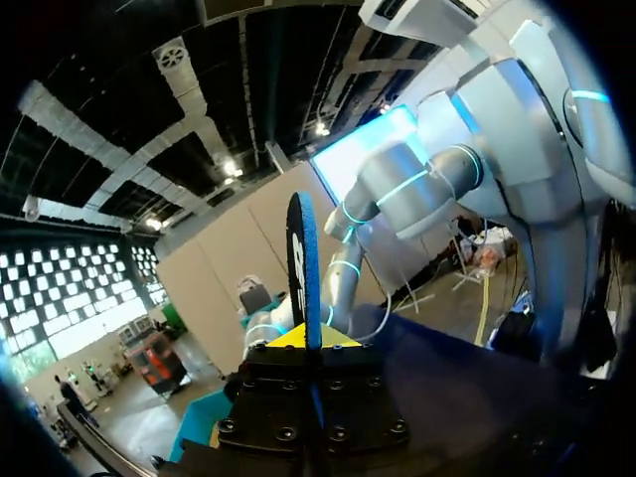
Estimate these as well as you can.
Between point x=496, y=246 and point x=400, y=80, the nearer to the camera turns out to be point x=496, y=246.
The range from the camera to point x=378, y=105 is 6.7 metres.
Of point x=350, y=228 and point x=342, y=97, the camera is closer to point x=350, y=228.
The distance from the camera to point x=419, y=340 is 0.6 metres.
